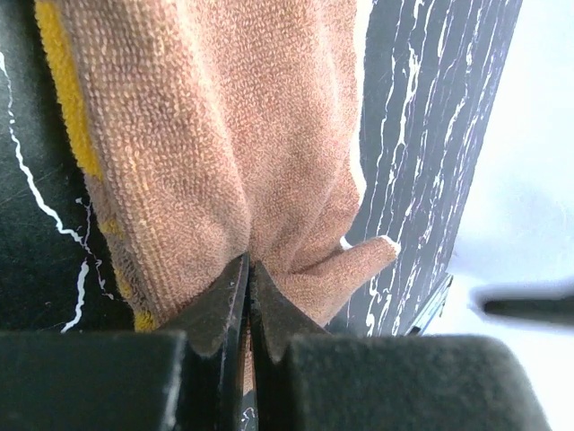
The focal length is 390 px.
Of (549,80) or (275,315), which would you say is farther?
(549,80)

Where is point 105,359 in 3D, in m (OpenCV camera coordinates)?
(-0.015, 0.012, 0.031)

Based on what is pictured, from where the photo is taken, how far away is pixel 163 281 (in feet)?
0.334

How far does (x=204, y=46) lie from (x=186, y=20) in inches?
0.58

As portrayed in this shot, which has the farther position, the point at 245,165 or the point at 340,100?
the point at 340,100

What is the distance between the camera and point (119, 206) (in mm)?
89

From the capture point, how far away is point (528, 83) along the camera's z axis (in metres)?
0.605

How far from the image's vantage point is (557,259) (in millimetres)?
646

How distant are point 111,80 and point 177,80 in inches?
0.59

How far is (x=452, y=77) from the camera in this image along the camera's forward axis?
356 millimetres

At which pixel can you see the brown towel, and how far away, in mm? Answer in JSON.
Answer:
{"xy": [237, 117], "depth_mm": 121}

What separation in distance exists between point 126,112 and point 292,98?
6.7cm

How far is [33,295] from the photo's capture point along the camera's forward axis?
8.7cm

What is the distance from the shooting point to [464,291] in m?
0.742

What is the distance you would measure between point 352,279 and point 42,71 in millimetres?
148

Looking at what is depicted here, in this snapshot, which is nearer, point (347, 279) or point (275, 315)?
point (275, 315)

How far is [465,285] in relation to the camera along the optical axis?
739 millimetres

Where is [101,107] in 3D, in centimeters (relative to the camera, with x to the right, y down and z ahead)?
(-4.0, -2.3, 8.0)
